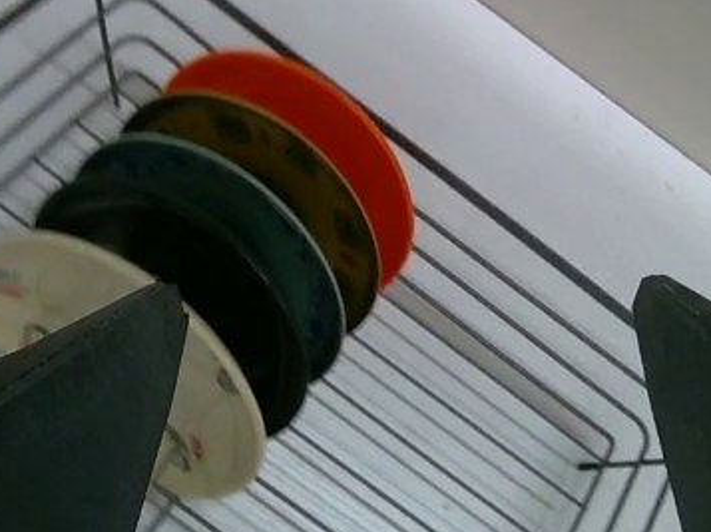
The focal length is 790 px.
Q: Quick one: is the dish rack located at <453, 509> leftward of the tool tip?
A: no
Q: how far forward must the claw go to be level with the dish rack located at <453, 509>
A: The dish rack located at <453, 509> lies ahead of the gripper tips, along the gripper axis, by 6.8 centimeters.
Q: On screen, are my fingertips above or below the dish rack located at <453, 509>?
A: In the photo, the fingertips are above the dish rack located at <453, 509>.
